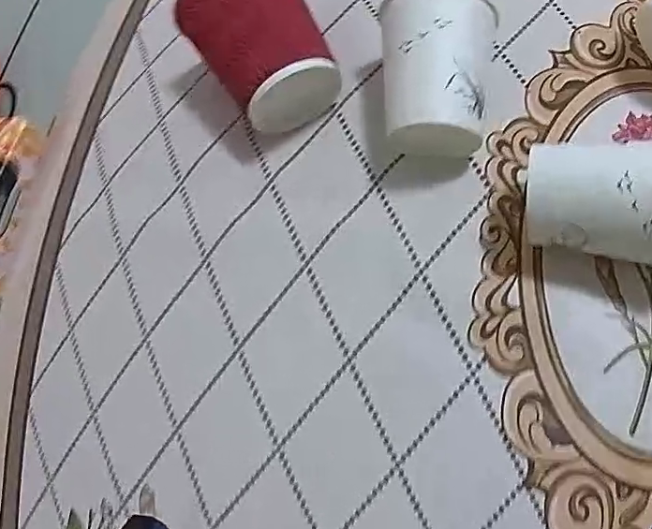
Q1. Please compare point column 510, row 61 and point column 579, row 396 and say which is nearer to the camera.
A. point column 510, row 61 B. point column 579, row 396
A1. B

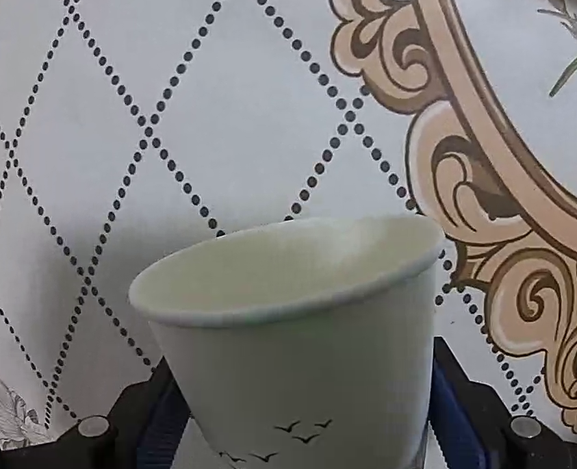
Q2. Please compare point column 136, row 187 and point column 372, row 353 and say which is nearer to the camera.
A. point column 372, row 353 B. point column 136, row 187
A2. A

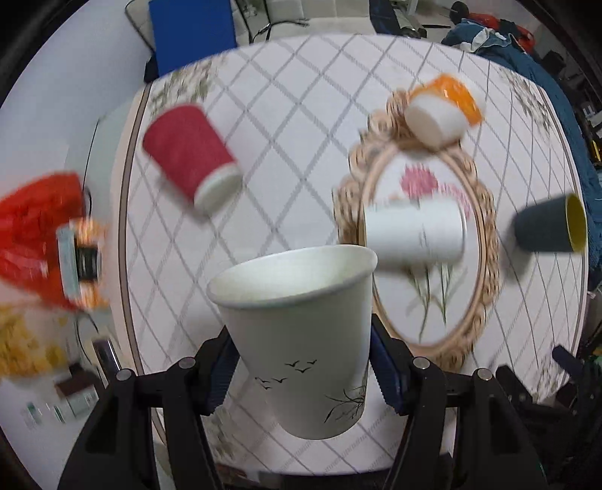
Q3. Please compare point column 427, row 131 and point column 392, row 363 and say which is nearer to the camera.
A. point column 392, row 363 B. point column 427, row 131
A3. A

